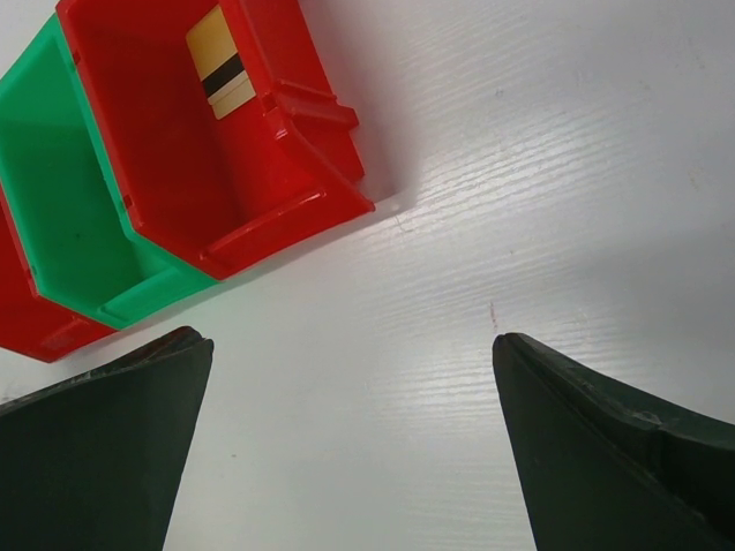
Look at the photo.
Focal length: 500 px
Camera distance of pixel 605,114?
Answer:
23 centimetres.
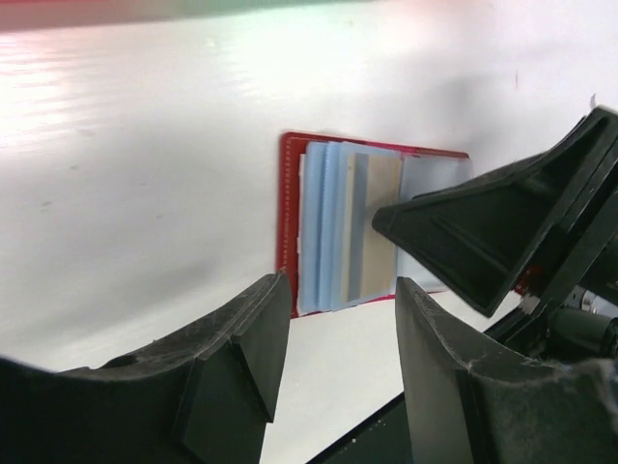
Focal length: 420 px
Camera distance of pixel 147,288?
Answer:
20 centimetres.
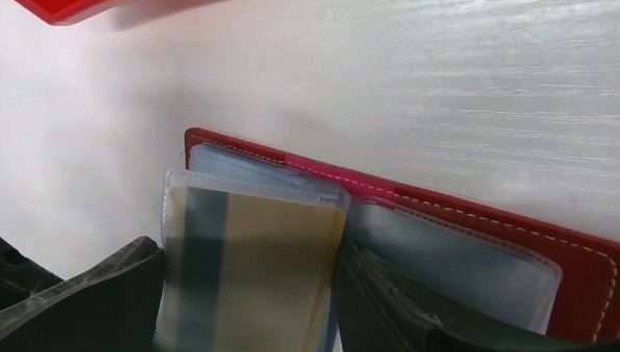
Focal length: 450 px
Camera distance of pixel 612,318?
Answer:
11 centimetres.
